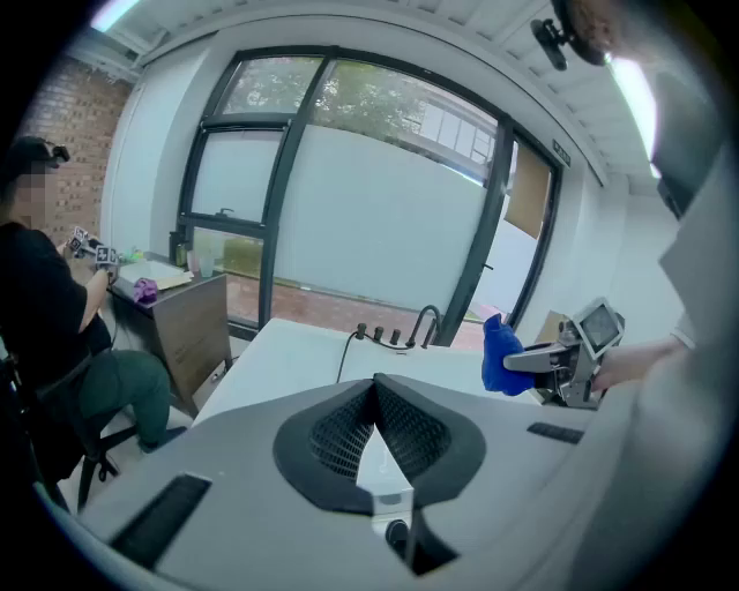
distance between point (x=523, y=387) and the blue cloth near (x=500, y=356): 0.07 m
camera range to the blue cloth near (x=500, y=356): 0.24 m
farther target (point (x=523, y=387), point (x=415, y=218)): point (x=415, y=218)
